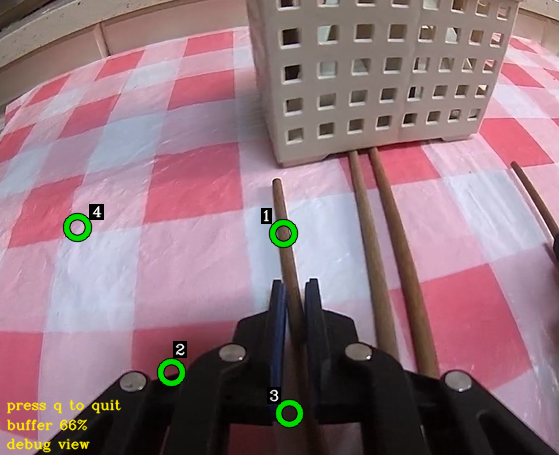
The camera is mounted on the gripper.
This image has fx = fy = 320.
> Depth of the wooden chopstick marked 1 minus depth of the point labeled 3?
1.9 inches
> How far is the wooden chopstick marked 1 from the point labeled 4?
4.9 inches
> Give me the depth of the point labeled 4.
6.6 inches
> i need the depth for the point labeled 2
4.6 inches
